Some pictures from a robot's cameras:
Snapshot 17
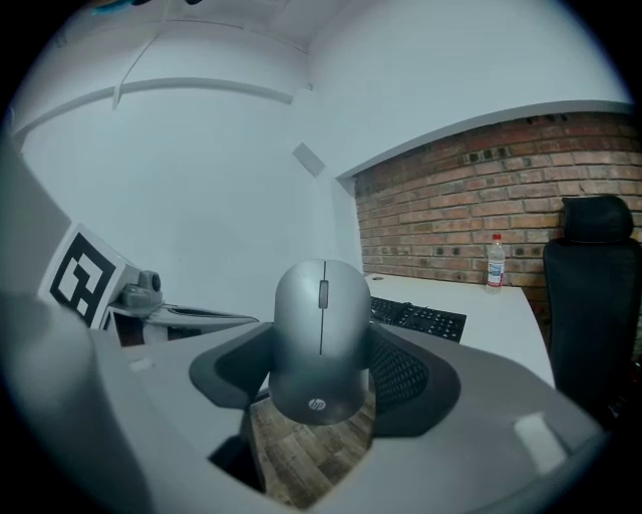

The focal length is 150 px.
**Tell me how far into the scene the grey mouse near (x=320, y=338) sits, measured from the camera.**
3.1 inches

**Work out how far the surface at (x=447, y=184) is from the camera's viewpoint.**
21.5 inches

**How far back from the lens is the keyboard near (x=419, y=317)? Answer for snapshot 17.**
14.3 inches

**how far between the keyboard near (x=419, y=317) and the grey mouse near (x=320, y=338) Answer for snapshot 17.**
16.5 inches

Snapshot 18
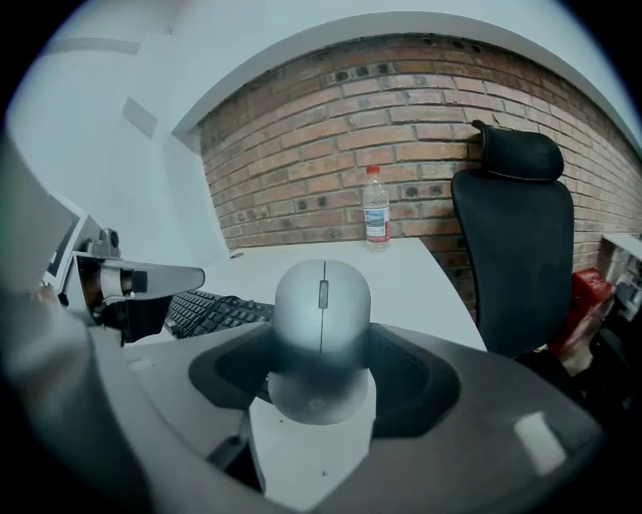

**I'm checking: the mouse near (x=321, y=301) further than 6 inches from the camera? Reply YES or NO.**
NO

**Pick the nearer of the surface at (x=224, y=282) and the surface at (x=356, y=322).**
the surface at (x=356, y=322)

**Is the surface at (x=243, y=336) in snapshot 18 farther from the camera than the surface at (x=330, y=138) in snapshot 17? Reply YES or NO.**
NO

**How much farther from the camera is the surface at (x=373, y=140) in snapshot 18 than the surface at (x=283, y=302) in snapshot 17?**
11.3 inches

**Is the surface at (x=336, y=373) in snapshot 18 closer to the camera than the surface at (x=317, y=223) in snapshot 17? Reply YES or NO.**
YES

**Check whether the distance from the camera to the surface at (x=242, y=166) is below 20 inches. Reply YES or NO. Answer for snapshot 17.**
NO

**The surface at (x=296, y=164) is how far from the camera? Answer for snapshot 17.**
36.2 inches

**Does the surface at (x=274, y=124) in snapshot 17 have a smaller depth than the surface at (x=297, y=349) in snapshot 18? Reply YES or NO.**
NO

